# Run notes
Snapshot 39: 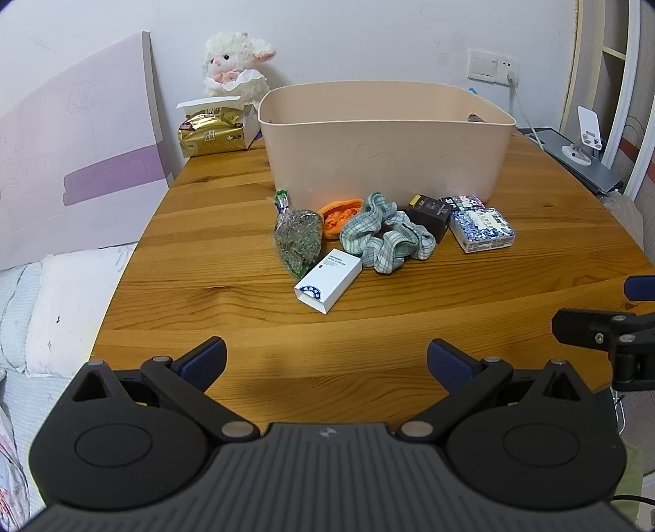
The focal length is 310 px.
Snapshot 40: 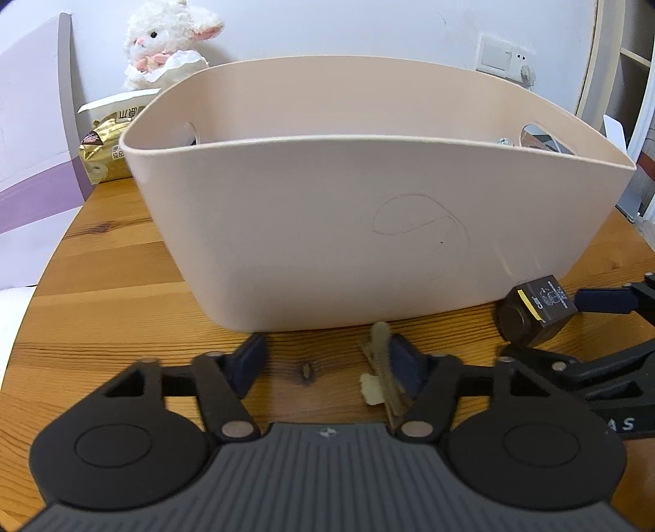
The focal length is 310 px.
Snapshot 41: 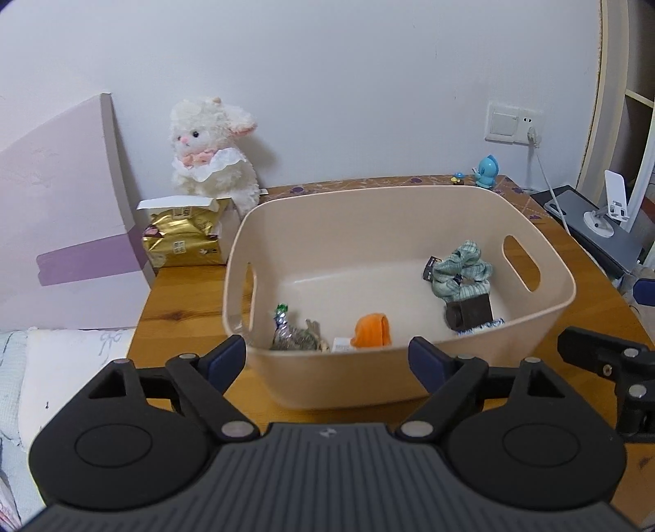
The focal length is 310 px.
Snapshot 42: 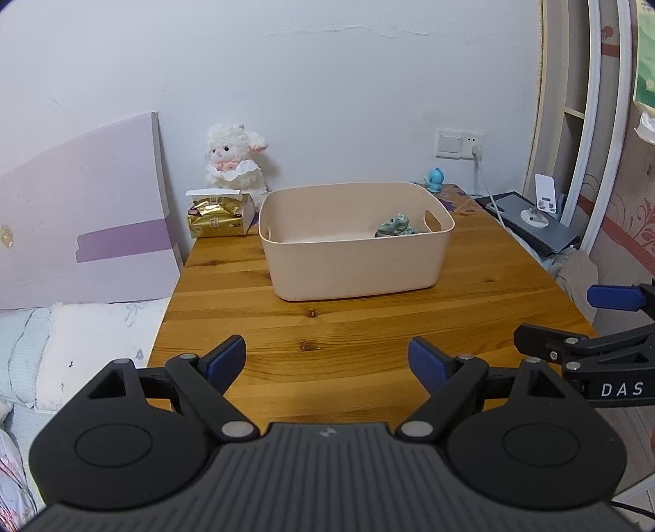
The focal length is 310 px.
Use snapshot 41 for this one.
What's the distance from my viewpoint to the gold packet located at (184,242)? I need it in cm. ~41 cm
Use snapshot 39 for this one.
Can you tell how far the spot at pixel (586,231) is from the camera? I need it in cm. ~32 cm
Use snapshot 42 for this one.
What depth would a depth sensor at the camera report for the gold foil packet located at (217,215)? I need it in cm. ~63 cm
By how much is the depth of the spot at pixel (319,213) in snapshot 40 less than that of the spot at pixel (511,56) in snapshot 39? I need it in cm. 48 cm
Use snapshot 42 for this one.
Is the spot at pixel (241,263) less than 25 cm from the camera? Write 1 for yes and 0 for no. 0
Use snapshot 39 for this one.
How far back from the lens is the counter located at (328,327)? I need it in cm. ~24 cm
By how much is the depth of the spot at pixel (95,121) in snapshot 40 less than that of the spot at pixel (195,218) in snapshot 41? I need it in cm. 14 cm
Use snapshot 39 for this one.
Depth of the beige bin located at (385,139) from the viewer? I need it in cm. ~27 cm
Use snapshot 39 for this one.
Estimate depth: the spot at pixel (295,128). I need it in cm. ~26 cm
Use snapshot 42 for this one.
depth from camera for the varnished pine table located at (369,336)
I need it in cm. ~42 cm
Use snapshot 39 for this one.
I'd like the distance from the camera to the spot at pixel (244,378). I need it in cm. ~21 cm
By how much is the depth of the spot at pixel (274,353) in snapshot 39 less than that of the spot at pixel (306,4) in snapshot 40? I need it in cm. 14 cm
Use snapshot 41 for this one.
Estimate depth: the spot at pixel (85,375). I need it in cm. ~54 cm
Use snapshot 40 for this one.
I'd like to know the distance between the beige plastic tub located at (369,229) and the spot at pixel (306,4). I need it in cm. ~50 cm
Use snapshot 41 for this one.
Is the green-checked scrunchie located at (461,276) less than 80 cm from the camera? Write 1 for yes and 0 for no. 1
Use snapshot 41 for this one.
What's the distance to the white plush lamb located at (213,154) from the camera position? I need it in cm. ~45 cm
